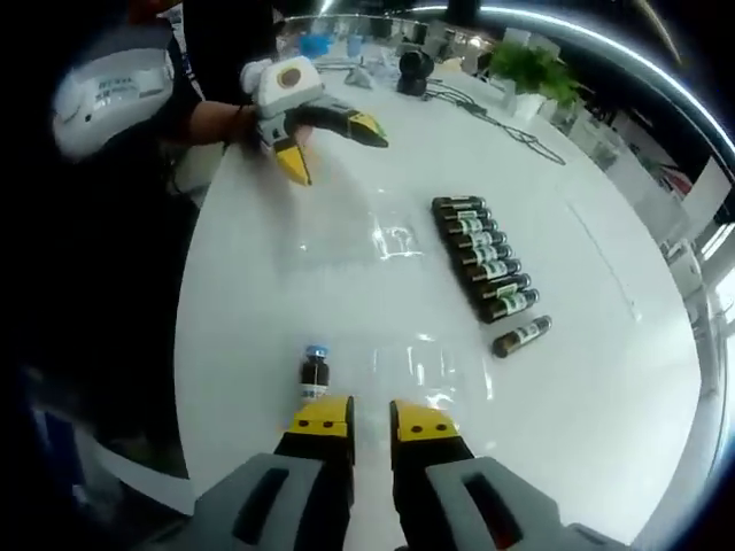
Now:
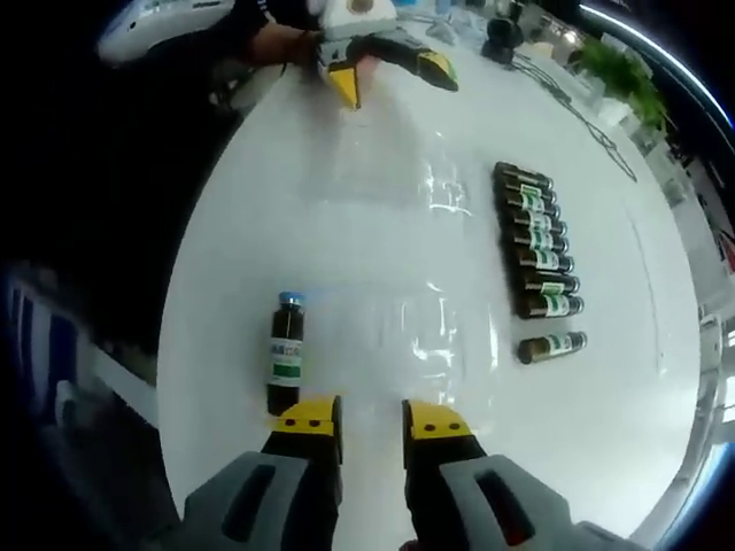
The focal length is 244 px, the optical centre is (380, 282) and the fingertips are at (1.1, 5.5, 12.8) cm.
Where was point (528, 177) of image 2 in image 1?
[462, 203]
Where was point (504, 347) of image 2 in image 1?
[481, 350]
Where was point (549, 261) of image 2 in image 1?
[497, 269]
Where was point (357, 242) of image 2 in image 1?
[334, 303]
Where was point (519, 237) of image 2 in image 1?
[466, 258]
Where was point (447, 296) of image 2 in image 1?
[421, 327]
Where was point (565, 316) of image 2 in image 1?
[525, 308]
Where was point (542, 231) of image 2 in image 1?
[485, 246]
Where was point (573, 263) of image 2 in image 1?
[519, 263]
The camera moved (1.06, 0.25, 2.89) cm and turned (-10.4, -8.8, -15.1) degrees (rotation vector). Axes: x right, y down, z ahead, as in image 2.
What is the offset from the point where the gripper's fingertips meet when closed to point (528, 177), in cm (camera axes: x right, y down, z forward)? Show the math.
In image 1: (462, 203)
Lens distortion: too large to triangulate
Depth by eye ≈ 18.6 cm
Right of the camera ≈ 14.2 cm
Down from the camera ≈ -10.0 cm
Offset = (right, down, depth) - fingertips = (14.2, -10.0, 18.6) - (1.1, 5.5, 12.8) = (13.1, -15.5, 5.8) cm
If I closed now, would that point be between the fingertips? no
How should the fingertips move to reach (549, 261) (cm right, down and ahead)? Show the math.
In image 1: (497, 269)
Lens distortion: too large to triangulate
Depth by eye ≈ 15.5 cm
Right of the camera ≈ 13.0 cm
Down from the camera ≈ -1.6 cm
Offset = (right, down, depth) - fingertips = (13.0, -1.6, 15.5) - (1.1, 5.5, 12.8) = (11.9, -7.1, 2.7) cm
If I closed now, would that point be between the fingertips? no
